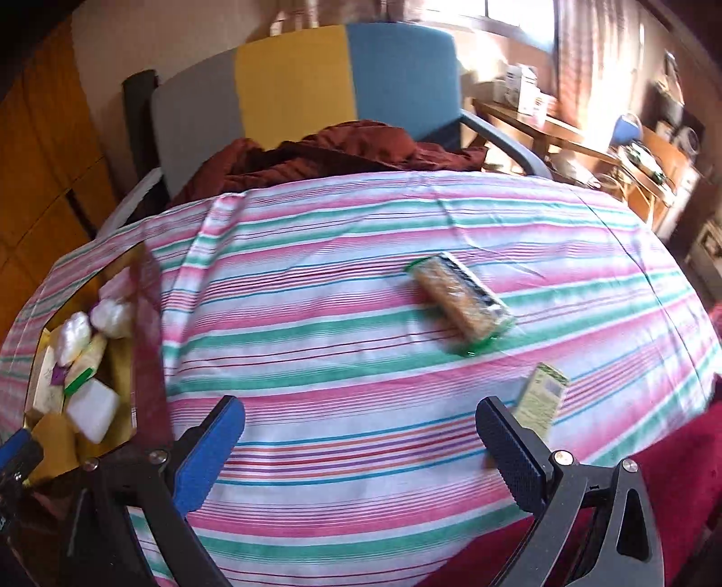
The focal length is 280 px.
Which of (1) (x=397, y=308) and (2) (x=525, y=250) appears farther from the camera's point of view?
(2) (x=525, y=250)

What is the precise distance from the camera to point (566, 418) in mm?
170

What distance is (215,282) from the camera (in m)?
0.28

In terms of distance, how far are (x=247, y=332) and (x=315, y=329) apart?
6.6 cm

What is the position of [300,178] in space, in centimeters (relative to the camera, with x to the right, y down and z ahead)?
(-11.6, -27.2, 49.0)

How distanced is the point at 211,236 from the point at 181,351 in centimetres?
19.3

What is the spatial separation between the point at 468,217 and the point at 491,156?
4.008 ft

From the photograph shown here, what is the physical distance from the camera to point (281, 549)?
13.1cm

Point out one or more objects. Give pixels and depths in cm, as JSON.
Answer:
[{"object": "gold tin", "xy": [145, 343], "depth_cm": 19.6}, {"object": "small green box", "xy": [542, 398], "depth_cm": 15.6}, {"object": "desk", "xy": [361, 271], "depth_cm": 28.0}]

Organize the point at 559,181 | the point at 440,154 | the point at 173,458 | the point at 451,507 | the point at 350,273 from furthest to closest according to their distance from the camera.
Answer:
the point at 559,181
the point at 440,154
the point at 350,273
the point at 451,507
the point at 173,458

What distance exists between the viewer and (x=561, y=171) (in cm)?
72.8

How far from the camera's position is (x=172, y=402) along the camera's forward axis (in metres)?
0.20

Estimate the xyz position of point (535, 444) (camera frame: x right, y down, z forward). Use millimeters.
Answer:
(56, 41, 69)

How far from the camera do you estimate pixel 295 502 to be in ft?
0.50

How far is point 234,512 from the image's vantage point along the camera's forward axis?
0.14 m

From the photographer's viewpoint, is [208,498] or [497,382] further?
[497,382]

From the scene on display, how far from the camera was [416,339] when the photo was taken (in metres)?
0.23

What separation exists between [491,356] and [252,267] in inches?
10.22
